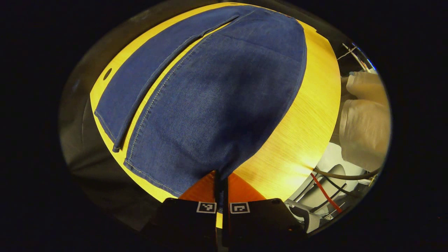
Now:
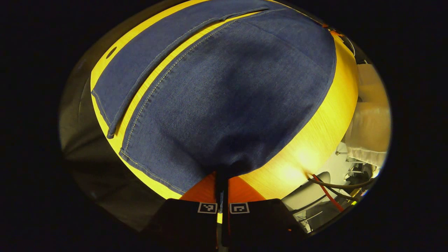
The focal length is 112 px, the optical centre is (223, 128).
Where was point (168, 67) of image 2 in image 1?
[162, 82]
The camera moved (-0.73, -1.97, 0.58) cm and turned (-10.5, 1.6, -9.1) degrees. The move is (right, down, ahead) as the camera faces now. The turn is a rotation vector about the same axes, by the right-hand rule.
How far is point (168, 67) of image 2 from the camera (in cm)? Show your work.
Match in image 1: (162, 82)
Lens distortion: too large to triangulate
Estimated depth ≈ 11.2 cm
